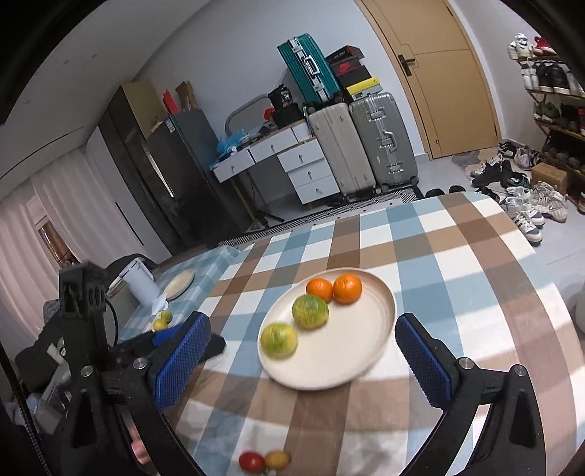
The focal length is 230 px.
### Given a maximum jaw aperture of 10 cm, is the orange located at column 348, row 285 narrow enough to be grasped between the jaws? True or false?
true

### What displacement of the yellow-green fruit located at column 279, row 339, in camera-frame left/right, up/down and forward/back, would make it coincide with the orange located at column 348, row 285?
right: 9.3 cm, then up: 6.3 cm, then forward: 4.6 cm

